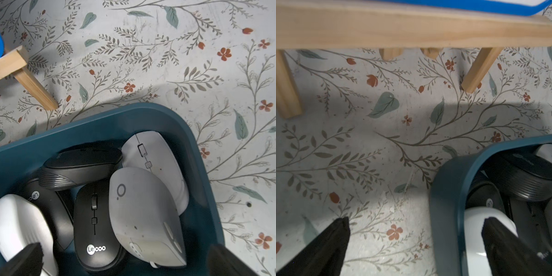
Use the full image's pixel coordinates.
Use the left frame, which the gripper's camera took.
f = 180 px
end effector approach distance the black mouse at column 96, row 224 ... 7 centimeters
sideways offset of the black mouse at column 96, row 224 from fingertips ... 3 centimeters to the left
